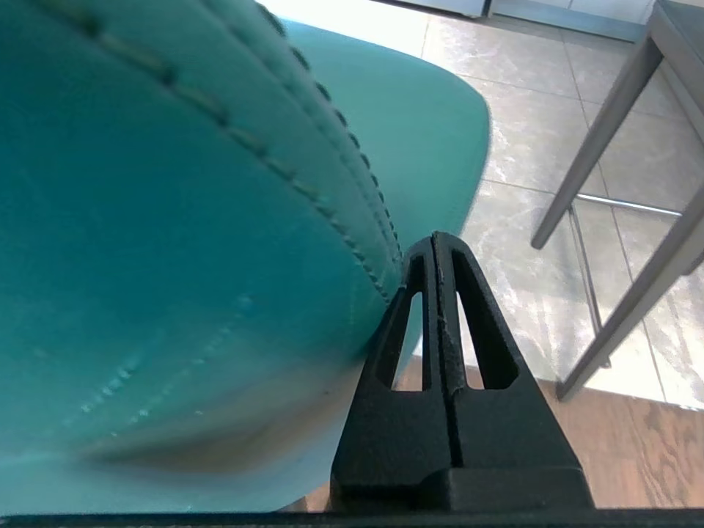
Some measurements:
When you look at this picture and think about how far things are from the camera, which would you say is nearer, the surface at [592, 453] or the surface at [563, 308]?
The surface at [592, 453]
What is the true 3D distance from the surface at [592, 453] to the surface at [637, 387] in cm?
20.4 centimetres
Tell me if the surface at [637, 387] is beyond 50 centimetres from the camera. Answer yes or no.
Yes
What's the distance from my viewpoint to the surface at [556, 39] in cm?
206.8 centimetres
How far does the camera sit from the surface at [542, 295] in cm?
107.8 centimetres
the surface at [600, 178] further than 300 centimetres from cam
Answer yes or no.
No
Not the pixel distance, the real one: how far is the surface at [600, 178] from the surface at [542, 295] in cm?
58.2 centimetres
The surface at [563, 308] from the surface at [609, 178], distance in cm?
60.6 centimetres
